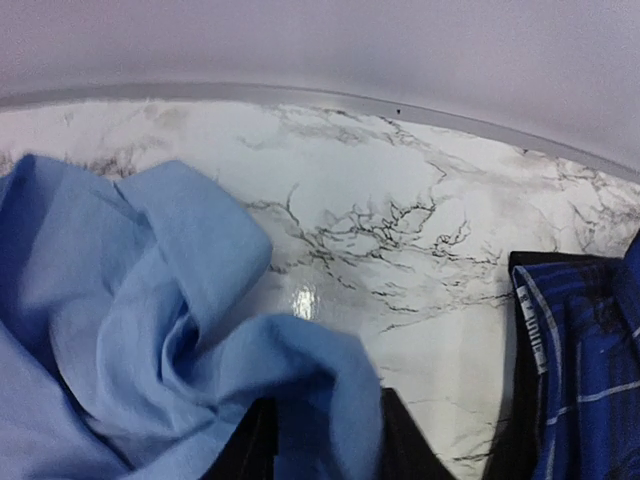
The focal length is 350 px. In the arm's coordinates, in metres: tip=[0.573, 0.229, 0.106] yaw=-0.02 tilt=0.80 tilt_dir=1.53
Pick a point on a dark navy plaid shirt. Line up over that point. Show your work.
Dark navy plaid shirt: at (581, 305)
Spot straight below the gripper: (310, 387)
Error right in the image ≈ 0.135 m
Error up in the image ≈ 0.029 m
Image right, in the arm's axes = (cos(yaw), sin(yaw)) = (cos(-0.02), sin(-0.02)) = (1.000, -0.020)
Image up, in the arm's axes = (-sin(yaw), cos(yaw)) = (0.020, 1.000)
Move = error right × image right + error up × image up = 0.135 × (1.000, -0.020) + 0.029 × (0.020, 1.000) = (0.136, 0.026) m
Goal = tip + move = (0.573, 0.229) + (0.136, 0.026) = (0.709, 0.255) m
Length of the move = √(0.136² + 0.026²) = 0.138 m
Lined up before the move (within 0.02 m)? 0.138 ≥ 0.02, so no
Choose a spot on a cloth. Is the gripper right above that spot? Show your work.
Cloth: at (130, 384)
Spot straight below the gripper: (310, 387)
Error right in the image ≈ -0.084 m
Error up in the image ≈ -0.001 m
Image right, in the arm's axes = (cos(yaw), sin(yaw)) = (cos(-0.02), sin(-0.02)) = (1.000, -0.020)
Image up, in the arm's axes = (-sin(yaw), cos(yaw)) = (0.020, 1.000)
Move = error right × image right + error up × image up = -0.084 × (1.000, -0.020) + (-0.001) × (0.020, 1.000) = (-0.084, 0.001) m
Goal = tip + move = (0.573, 0.229) + (-0.084, 0.001) = (0.489, 0.230) m
Length of the move = √((-0.084)² + 0.001²) = 0.084 m
Lined up (within 0.02 m)? 0.084 ≥ 0.02, so no
